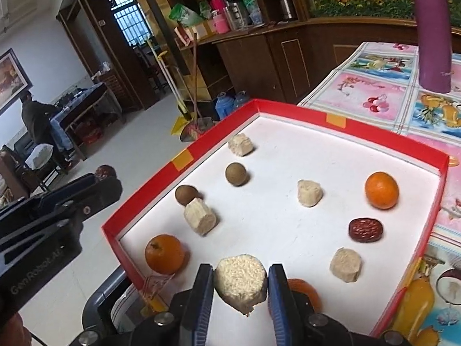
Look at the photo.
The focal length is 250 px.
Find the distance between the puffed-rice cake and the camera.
I'd say 11.5 cm.
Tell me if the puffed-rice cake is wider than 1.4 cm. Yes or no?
yes
